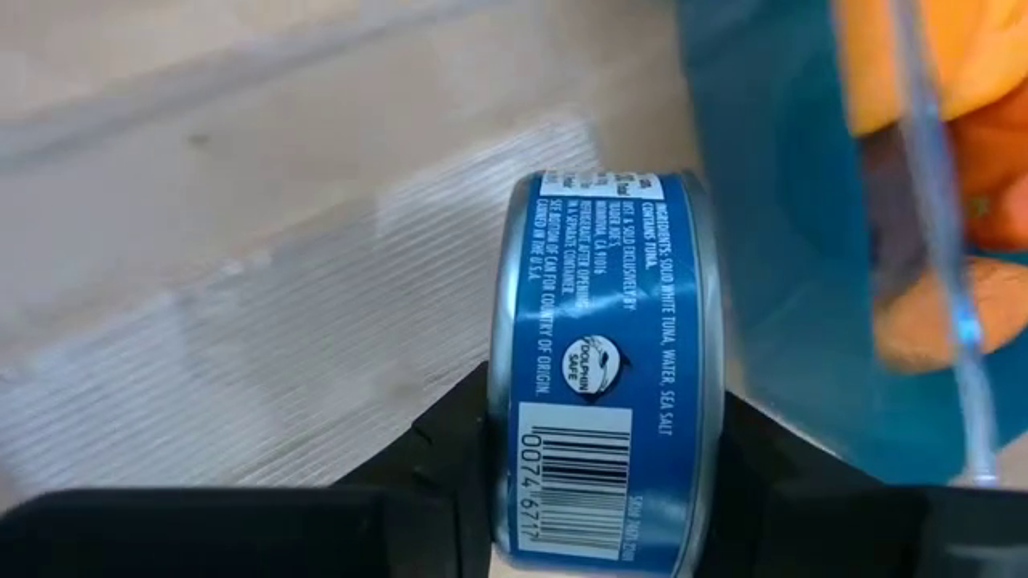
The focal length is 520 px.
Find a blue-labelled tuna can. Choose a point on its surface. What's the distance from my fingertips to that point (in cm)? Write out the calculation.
Where the fingertips would meet: at (566, 383), depth: about 11.0 cm
Blue-labelled tuna can: at (609, 323), depth: about 7.3 cm
Ahead = object depth - fingertip depth = 7.3 - 11.0 = -3.7 cm
Right of the fingertips: about 0.3 cm
Down from the fingertips: about -1.5 cm
Distance = sqrt(ahead^2 + right^2 + down^2) = sqrt((-3.7)^2 + 0.3^2 + (-1.5)^2) = 4.0 cm
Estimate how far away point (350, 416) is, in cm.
18.1
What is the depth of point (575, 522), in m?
0.076
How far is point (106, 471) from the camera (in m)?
0.155
